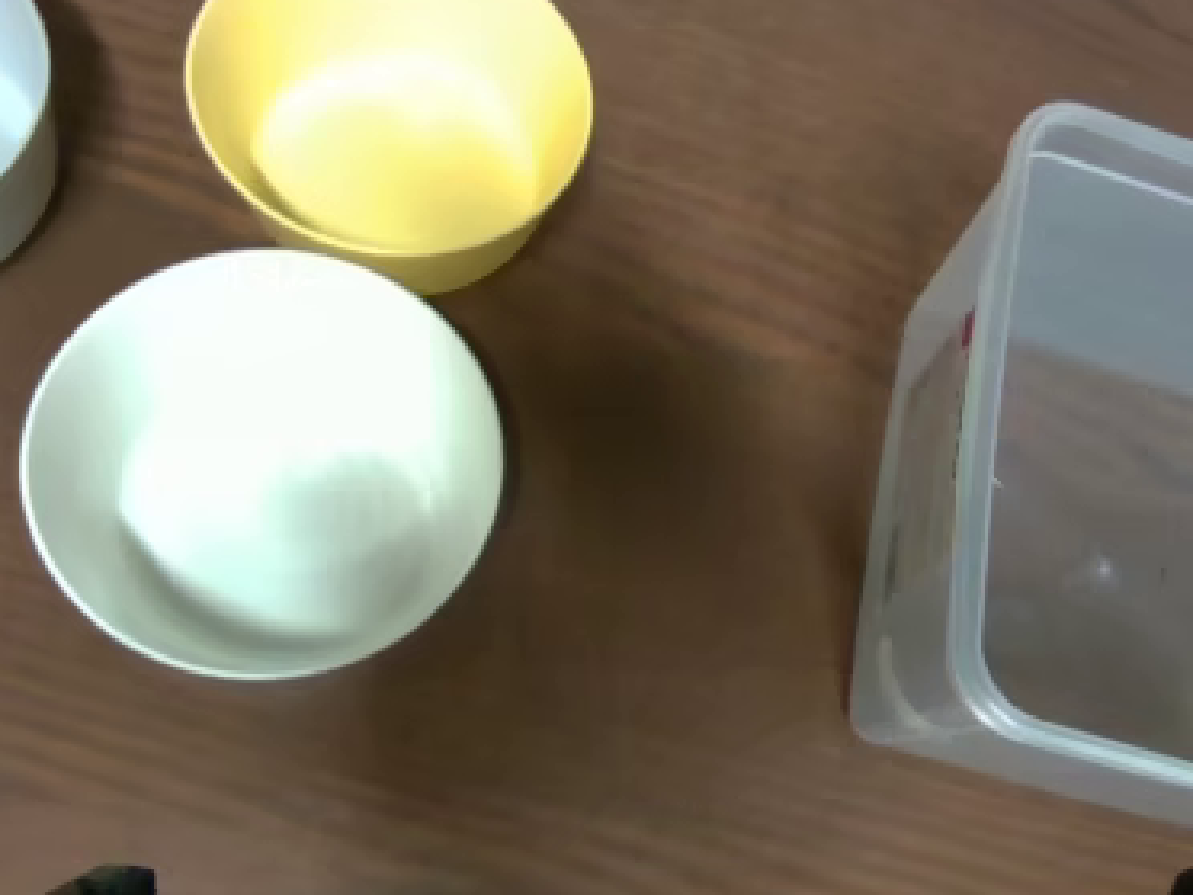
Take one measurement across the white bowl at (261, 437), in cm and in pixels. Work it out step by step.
Actual size: about 12.1 cm
Opposite edges: (24, 465), (501, 465)
Apparent size = 501 - 24 = 477 px
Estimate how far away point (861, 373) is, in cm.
36.9
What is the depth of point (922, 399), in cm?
31.6
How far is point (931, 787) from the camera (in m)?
0.331
